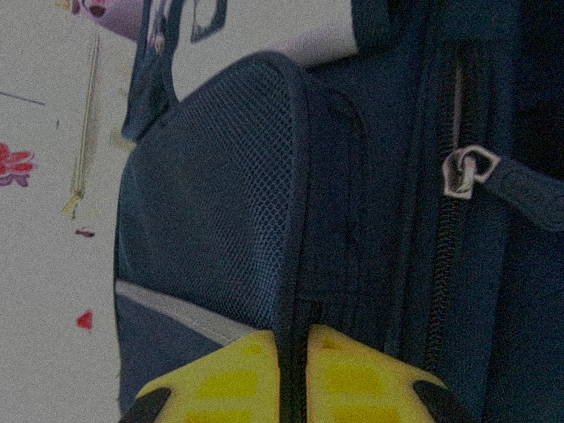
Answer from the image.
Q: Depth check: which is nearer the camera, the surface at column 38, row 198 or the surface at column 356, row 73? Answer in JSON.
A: {"answer": "surface at column 356, row 73"}
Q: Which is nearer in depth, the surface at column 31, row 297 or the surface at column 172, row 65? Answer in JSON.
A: {"answer": "surface at column 172, row 65"}
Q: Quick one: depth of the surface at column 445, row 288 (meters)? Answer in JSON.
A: {"answer_m": 0.102}
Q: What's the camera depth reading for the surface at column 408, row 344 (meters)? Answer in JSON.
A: {"answer_m": 0.103}
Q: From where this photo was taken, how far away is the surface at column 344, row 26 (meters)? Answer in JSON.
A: {"answer_m": 0.107}
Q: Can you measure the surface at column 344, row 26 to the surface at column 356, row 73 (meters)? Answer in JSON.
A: {"answer_m": 0.015}
